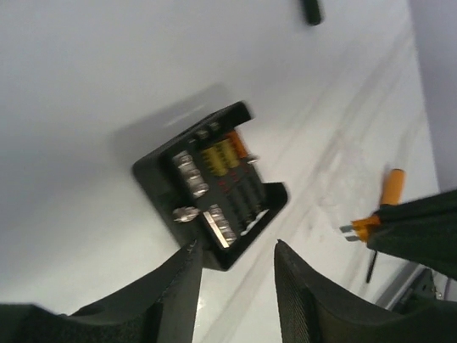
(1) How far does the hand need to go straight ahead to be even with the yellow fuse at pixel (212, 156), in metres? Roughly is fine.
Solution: 0.08 m
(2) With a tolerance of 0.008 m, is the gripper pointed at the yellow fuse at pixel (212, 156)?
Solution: no
